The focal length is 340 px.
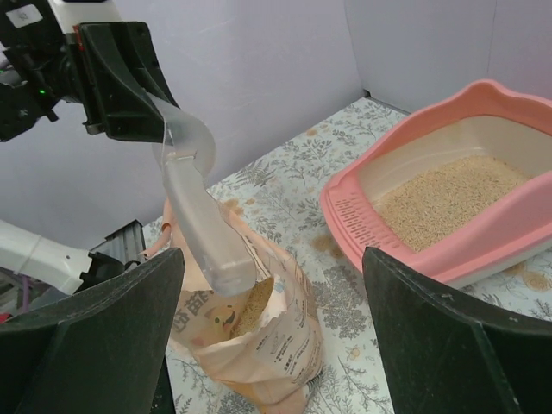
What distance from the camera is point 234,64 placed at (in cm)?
80.8

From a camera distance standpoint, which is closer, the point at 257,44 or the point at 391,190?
the point at 391,190

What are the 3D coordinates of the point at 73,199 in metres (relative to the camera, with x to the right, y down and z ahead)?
(-0.488, -0.027, 0.810)

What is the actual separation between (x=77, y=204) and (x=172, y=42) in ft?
1.462

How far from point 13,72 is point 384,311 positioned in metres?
0.427

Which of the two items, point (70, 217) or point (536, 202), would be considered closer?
point (536, 202)

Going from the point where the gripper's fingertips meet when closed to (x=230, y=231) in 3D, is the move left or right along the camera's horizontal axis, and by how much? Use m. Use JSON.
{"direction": "left", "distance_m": 0.023}

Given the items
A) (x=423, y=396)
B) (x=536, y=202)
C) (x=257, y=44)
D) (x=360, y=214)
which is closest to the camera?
(x=423, y=396)

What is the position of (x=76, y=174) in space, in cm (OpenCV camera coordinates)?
(-46.6, -8.4, 78.3)

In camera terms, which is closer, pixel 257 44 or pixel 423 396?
pixel 423 396

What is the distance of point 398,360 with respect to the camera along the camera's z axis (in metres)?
0.108

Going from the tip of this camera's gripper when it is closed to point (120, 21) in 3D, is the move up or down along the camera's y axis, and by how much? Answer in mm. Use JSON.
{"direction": "up", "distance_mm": 192}

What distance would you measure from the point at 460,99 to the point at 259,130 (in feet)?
1.672

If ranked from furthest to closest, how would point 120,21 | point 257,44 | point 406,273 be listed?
point 257,44 → point 120,21 → point 406,273

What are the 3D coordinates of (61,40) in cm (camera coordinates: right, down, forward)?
(-21.2, -16.8, 33.1)

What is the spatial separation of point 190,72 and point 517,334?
32.74 inches

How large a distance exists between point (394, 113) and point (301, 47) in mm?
288

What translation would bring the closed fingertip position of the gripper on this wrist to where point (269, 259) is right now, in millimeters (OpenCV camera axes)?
(-7, 41, 276)

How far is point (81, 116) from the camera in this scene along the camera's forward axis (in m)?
0.727

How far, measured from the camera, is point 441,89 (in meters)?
0.714

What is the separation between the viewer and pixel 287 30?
2.696 ft

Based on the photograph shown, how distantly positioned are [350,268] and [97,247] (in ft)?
2.239

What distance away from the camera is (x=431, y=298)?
0.089 meters

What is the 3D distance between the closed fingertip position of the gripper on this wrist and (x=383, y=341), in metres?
0.056

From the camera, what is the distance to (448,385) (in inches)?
2.97

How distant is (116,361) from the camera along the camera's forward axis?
0.087m

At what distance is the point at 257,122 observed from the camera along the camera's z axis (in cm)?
91.0
